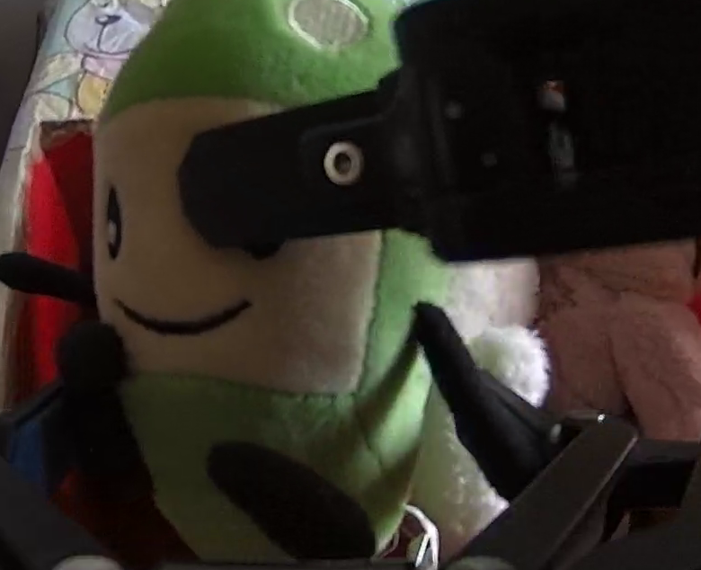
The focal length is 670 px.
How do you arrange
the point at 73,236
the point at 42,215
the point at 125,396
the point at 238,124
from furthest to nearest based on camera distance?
1. the point at 73,236
2. the point at 42,215
3. the point at 125,396
4. the point at 238,124

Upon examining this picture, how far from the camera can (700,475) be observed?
0.258 feet

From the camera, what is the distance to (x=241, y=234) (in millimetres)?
98

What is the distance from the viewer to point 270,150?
9.0 centimetres

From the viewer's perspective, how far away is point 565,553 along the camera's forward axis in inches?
2.80

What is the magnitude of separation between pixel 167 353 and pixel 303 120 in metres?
0.05

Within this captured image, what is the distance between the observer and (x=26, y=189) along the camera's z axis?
7.34 inches

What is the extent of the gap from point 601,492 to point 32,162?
0.616 feet

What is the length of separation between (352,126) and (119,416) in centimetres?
7.1

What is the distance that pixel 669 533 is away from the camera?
0.07m

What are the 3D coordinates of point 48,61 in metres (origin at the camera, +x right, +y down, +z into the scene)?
(-0.217, -0.159, 0.428)

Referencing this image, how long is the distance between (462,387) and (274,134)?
55 mm

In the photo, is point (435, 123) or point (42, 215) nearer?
point (435, 123)

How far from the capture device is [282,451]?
107mm

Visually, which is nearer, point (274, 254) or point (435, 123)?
point (435, 123)

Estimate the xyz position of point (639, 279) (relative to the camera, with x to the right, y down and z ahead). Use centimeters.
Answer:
(9.7, 0.0, 20.9)

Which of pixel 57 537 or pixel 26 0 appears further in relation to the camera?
pixel 26 0

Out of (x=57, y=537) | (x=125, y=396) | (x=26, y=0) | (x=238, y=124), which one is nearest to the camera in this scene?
(x=57, y=537)

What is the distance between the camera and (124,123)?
108mm

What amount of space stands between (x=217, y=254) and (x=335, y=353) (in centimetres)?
2.5

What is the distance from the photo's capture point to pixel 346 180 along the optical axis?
82 millimetres

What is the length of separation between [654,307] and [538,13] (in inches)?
7.35

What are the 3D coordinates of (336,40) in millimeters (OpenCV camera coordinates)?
(-2, -40, 106)
